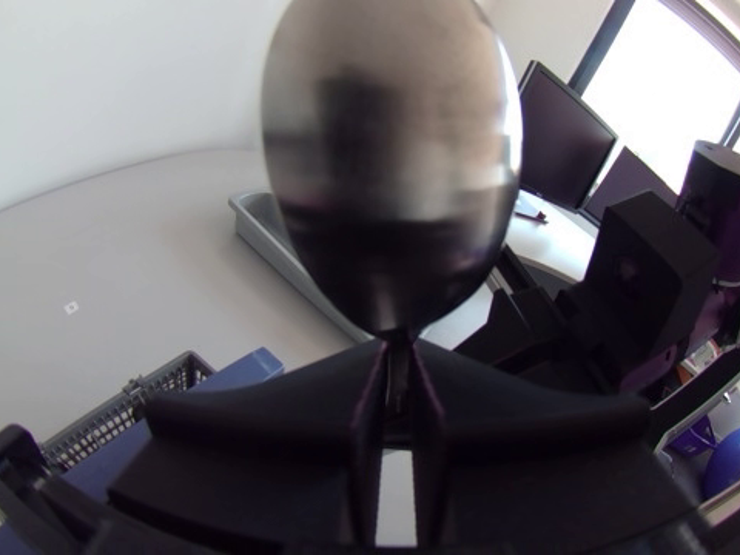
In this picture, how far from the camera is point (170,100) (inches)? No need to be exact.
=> 22 inches.
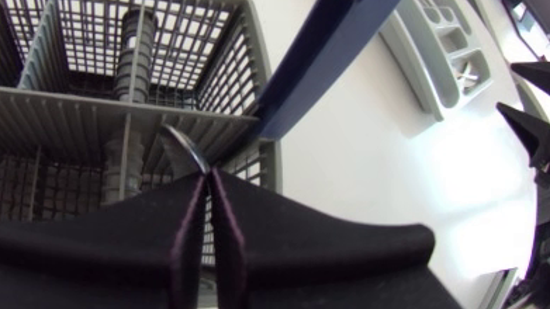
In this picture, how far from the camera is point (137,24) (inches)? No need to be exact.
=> 5 inches.
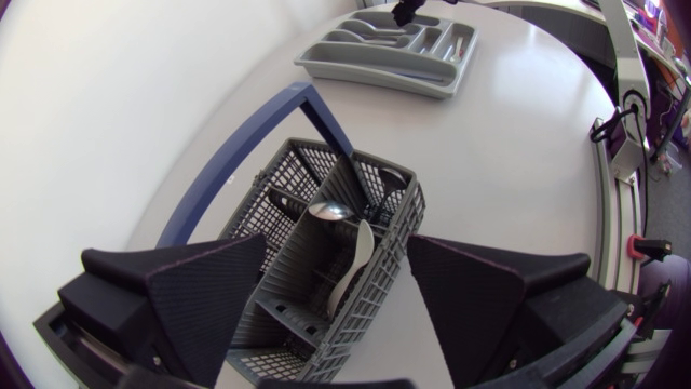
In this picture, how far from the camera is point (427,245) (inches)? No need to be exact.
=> 3 inches.
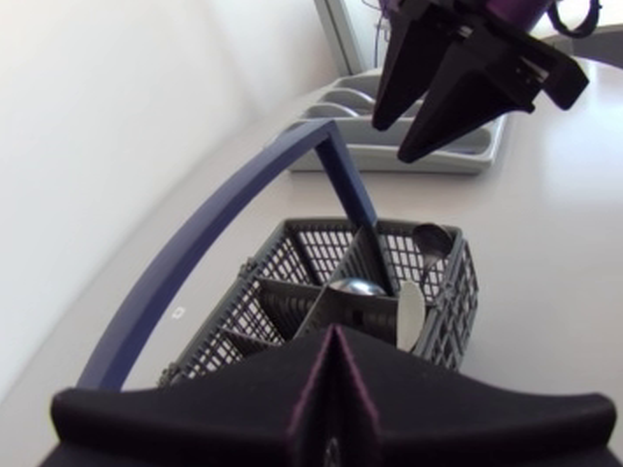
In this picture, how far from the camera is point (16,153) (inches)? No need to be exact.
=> 20 inches.
